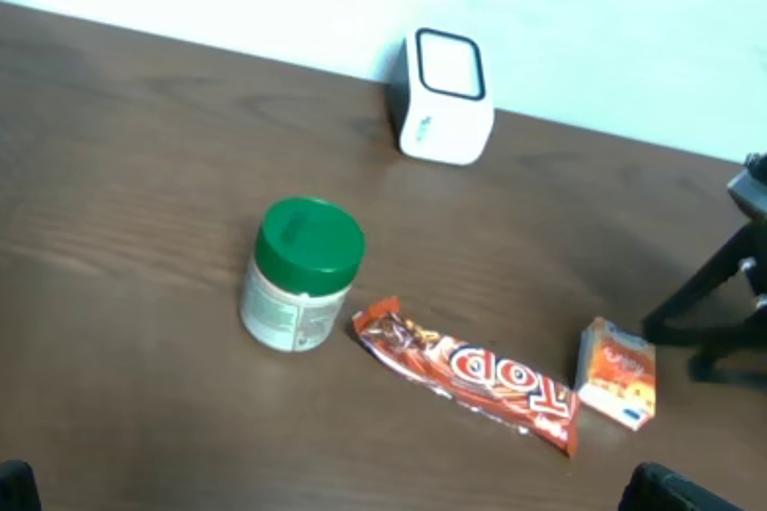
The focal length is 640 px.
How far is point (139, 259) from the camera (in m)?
0.444
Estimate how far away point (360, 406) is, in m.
0.413
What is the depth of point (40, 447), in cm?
33.9
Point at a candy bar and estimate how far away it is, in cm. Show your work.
Pixel: (458, 369)
Endpoints: (357, 315), (576, 429)
Size in pixels = √((576 − 357)² + (429 − 315)²) = 247 px
True size ≈ 16.8 cm
Distance = focal length × true size / size in pixels = 640 × 16.8 / 247 = 43.5 cm
